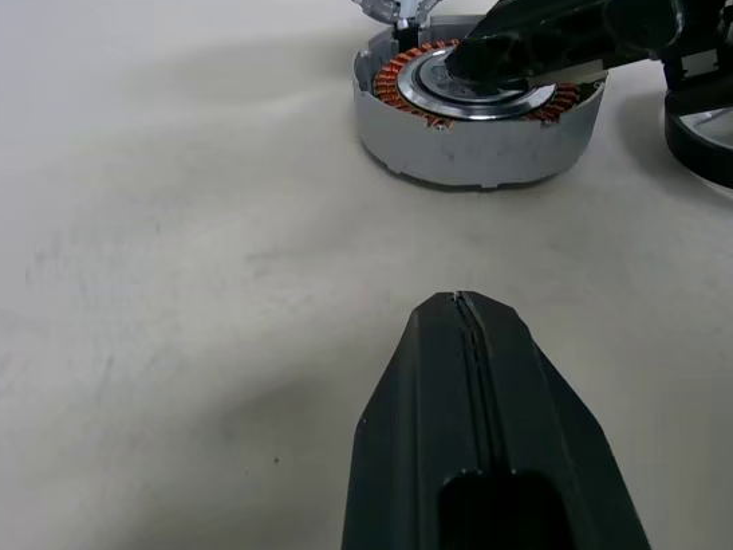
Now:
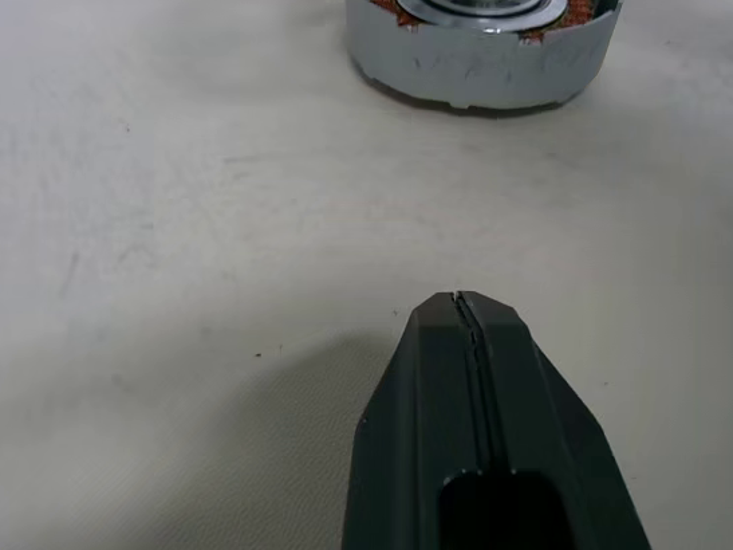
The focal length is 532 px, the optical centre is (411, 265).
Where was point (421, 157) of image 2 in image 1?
[427, 243]
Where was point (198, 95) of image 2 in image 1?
[228, 189]
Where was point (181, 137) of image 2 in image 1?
[213, 230]
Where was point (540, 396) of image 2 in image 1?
on the gripper
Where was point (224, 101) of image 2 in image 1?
[251, 193]
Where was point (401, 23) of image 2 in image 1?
[407, 123]
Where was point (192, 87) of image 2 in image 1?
[222, 181]
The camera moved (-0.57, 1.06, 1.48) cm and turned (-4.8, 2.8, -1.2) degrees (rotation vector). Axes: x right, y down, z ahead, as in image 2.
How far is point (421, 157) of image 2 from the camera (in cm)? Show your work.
In image 1: (427, 243)
Lens distortion: small
Without the rotation = (427, 243) rotated by (4.8, -2.8, 1.2) degrees = (402, 198)
Parallax in y = 198 - 157 = 41 px
Pixels from centre = 198 - 265 = -67 px
Depth = (focal length * move down - pixels from centre * move ahead) / parallax = (532 * 1.06 - (-67) * 1.48) / 41 = (563.92 - (-99.16)) / 41 = 663.08 / 41 = 16.2 cm
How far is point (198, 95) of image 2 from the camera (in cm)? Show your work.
In image 1: (228, 189)
Lens distortion: small
Without the rotation = (228, 189) rotated by (4.8, -2.8, 1.2) degrees = (197, 137)
Parallax in y = 137 - 95 = 42 px
Pixels from centre = 137 - 265 = -128 px
Depth = (focal length * move down - pixels from centre * move ahead) / parallax = (532 * 1.06 - (-128) * 1.48) / 42 = (563.92 - (-189.44)) / 42 = 753.36 / 42 = 17.9 cm
